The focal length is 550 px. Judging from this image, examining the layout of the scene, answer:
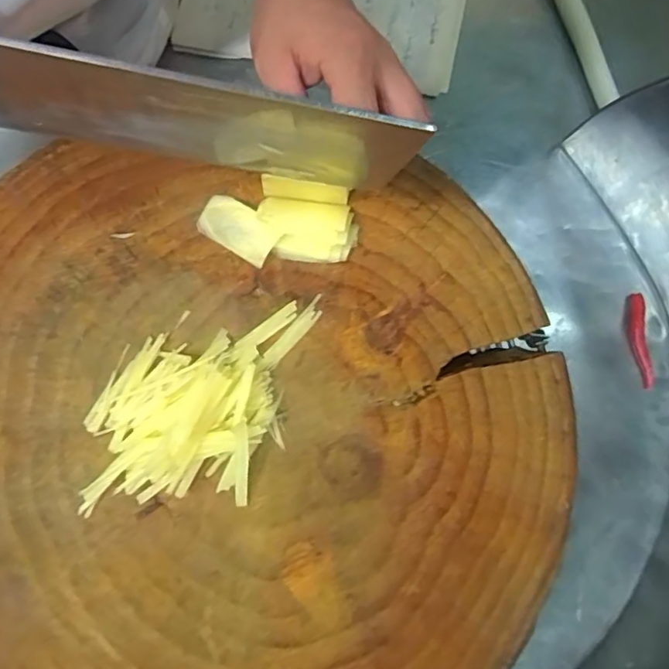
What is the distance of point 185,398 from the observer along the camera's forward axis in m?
0.31

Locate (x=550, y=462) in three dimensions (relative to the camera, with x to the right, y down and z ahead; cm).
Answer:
(12.4, 7.1, 33.3)

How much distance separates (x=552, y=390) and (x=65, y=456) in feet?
0.94

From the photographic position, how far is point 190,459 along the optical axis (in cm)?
30.9

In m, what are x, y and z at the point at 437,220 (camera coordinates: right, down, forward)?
(0.065, -0.074, 0.349)

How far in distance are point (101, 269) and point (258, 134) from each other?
0.15 meters

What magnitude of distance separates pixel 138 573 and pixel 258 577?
0.07 meters

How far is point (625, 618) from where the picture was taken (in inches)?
17.82

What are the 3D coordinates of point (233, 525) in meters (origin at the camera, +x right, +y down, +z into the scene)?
(-0.057, 0.105, 0.322)

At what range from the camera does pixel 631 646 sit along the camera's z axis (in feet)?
1.46

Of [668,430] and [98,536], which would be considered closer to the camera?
[98,536]

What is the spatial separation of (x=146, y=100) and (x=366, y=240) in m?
0.16

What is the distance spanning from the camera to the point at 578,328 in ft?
1.58

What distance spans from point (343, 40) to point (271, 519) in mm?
265

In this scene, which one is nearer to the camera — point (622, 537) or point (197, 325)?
point (197, 325)

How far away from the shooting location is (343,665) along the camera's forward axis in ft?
1.04

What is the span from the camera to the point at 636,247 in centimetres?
47.6

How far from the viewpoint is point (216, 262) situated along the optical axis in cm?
34.0

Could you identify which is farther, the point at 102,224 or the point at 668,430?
the point at 668,430

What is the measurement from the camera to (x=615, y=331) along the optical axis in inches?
18.81

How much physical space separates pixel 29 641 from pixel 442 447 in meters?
0.25
